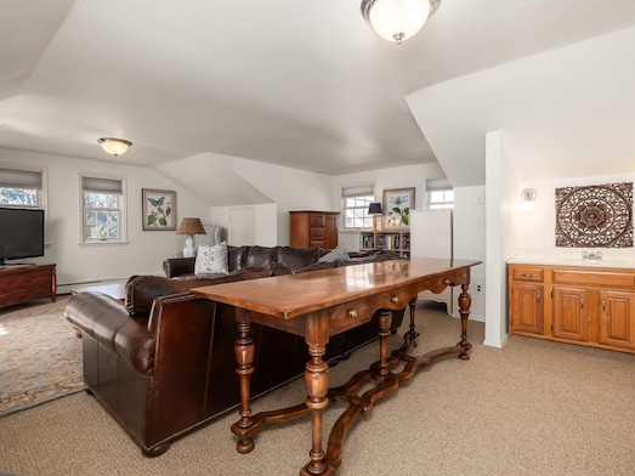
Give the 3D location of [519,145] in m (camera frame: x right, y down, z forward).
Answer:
(2.04, -0.94, 3.33)

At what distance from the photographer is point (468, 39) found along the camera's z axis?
2262mm

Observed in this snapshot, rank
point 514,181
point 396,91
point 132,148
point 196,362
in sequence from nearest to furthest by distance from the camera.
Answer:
point 196,362
point 396,91
point 514,181
point 132,148

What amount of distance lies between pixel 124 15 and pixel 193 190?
5.49 meters

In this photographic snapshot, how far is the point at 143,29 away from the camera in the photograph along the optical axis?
7.18 feet

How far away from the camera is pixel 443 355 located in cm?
277

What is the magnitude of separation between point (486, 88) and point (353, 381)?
2.63 meters

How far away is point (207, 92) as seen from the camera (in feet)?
10.5

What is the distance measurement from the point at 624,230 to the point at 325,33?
3540 mm

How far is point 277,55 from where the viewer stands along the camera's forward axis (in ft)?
8.14

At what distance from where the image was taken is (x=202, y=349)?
1.77m

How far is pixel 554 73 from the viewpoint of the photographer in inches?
100

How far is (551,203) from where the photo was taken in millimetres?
3743

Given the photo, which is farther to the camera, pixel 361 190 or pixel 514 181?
pixel 361 190

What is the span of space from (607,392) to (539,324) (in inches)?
42.3

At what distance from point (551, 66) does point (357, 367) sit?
2794 mm

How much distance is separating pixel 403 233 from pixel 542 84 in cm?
394

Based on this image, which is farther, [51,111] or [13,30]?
[51,111]

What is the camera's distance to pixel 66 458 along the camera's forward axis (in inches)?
64.2

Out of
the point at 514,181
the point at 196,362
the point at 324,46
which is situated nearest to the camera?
the point at 196,362

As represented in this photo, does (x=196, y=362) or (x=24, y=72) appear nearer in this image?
(x=196, y=362)

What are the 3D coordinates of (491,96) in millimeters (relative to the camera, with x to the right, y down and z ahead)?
(1526, -1243, 2891)

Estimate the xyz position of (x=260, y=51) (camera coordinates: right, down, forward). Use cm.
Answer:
(-42, -137, 244)
